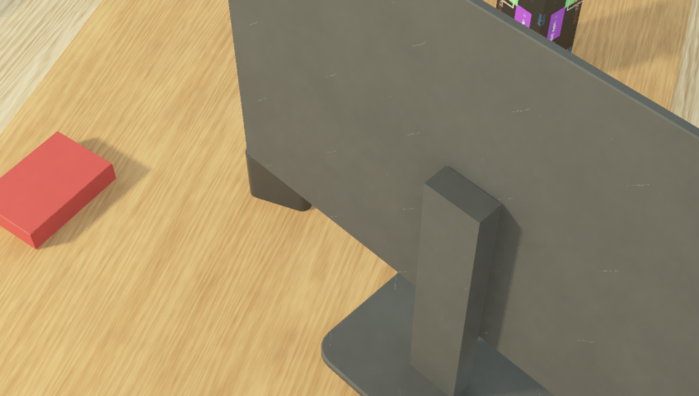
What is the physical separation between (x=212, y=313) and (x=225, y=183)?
172 mm

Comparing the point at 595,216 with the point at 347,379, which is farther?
the point at 347,379

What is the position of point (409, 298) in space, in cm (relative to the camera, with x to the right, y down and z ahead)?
(6.0, 10.1, 102.7)

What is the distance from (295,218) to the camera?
3.627 ft

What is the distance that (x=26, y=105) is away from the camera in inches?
47.92

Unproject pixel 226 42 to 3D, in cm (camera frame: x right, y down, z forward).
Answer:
(-15.6, -19.7, 128.6)

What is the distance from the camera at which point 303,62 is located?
85.3cm

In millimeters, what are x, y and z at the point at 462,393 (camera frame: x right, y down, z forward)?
(106, 185, 958)

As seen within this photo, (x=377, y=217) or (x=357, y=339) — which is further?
(x=357, y=339)

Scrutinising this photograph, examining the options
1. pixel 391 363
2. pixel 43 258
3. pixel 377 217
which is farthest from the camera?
pixel 43 258

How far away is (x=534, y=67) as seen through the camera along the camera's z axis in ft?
2.12

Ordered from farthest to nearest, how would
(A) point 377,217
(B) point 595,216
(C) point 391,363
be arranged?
(C) point 391,363 → (A) point 377,217 → (B) point 595,216

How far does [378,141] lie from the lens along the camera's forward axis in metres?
0.84

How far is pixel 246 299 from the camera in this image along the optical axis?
103.9cm

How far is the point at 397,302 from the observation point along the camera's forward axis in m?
1.02

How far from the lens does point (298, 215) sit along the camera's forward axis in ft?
3.63

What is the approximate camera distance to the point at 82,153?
113.1 centimetres

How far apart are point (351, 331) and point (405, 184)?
21.8 cm

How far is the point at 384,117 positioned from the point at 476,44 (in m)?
0.15

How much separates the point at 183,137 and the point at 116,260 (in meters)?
0.18

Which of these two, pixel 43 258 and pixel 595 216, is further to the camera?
pixel 43 258

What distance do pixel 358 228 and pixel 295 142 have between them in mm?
101

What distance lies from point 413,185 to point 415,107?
8.9 centimetres
